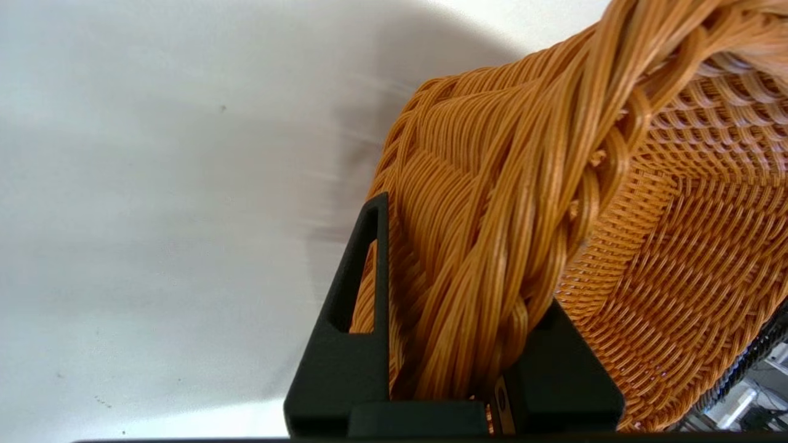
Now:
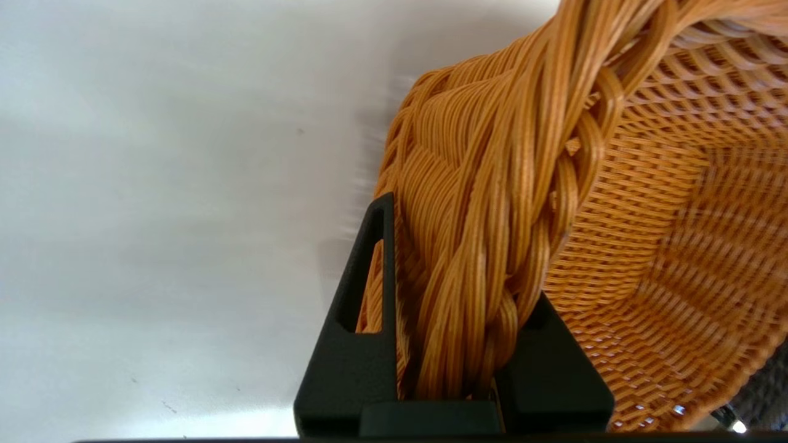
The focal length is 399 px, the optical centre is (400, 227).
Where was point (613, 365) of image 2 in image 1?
hidden
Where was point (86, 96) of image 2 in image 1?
out of view
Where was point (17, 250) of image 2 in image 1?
out of view
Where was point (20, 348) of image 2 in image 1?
out of view
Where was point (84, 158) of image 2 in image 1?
out of view
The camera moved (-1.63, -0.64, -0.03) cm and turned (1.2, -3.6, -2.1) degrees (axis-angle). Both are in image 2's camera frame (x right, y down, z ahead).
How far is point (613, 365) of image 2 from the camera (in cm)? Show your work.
Match in image 1: hidden, so can't triangulate
Estimated depth ≈ 21.6 cm
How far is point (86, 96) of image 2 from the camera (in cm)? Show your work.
Match in image 1: out of view, so can't triangulate
Estimated depth ≈ 11.0 cm
